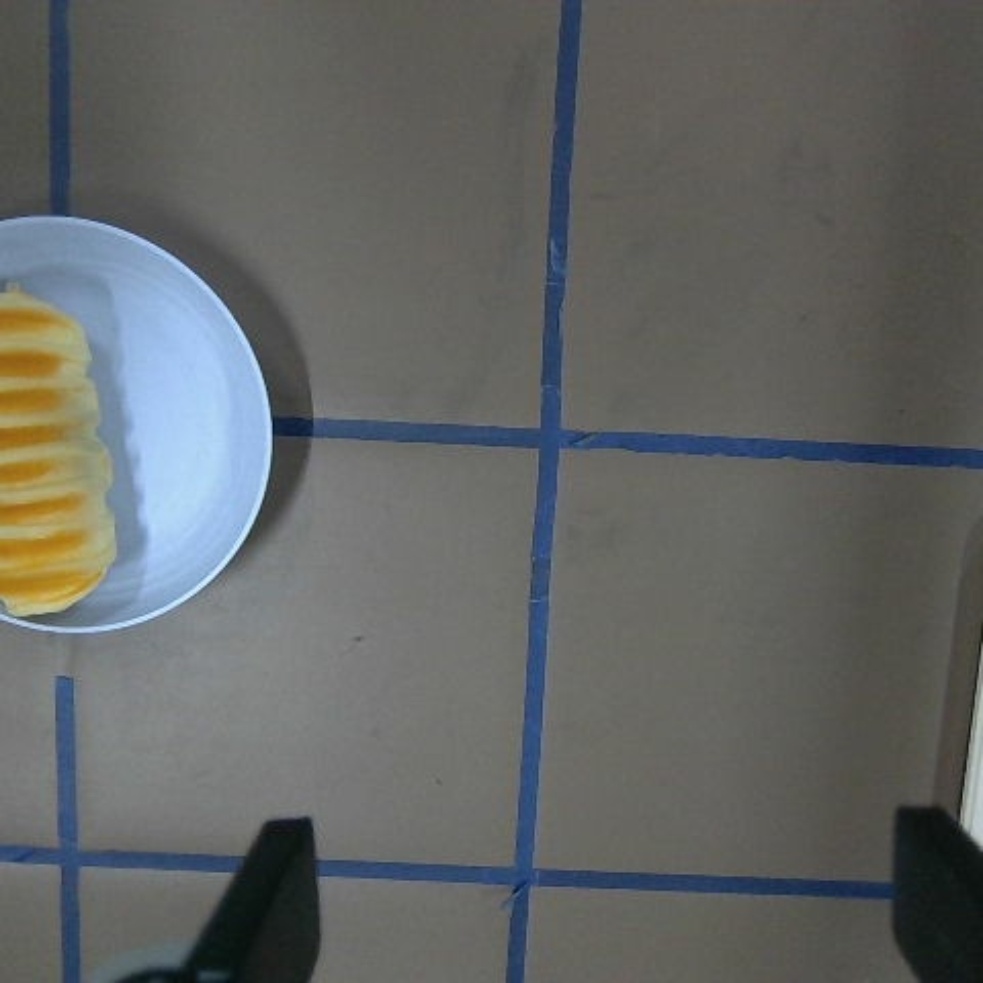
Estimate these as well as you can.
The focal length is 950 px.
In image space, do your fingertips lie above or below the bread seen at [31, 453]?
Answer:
below
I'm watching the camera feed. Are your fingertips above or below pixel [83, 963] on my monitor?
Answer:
above
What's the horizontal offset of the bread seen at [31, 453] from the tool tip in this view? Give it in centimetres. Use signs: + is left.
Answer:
24.1
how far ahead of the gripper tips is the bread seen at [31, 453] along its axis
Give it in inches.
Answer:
11.2
